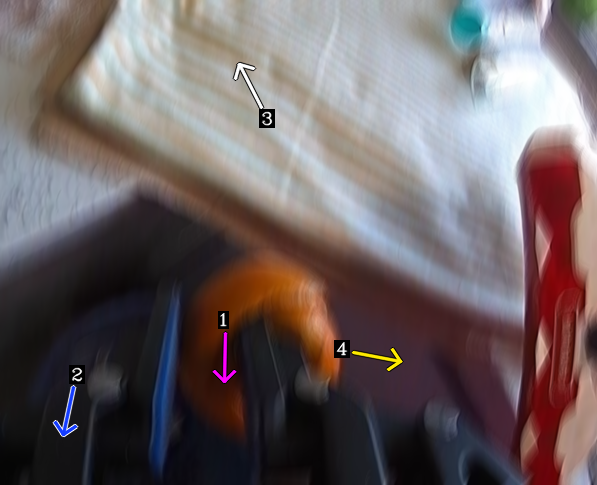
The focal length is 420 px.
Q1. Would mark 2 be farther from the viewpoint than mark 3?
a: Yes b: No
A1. b

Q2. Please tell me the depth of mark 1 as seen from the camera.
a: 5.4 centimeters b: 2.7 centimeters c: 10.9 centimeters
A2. c

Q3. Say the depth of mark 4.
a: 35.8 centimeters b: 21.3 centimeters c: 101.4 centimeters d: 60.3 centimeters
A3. a

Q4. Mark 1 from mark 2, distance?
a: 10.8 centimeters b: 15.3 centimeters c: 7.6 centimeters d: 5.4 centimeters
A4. d

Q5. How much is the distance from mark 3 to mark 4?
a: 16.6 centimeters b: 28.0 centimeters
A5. b

